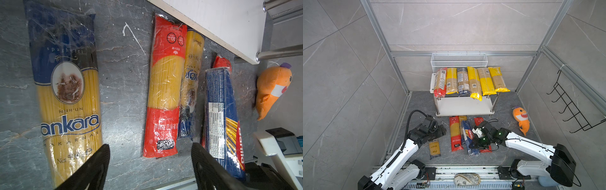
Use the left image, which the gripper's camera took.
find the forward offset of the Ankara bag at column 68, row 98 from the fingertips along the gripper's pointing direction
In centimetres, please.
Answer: Approximately 7.1 cm.
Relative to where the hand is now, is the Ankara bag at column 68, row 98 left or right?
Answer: From what I can see, left.
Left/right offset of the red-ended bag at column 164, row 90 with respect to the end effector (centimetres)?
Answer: Roughly 2.9 cm right.
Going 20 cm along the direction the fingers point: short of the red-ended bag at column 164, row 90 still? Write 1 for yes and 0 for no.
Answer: 0
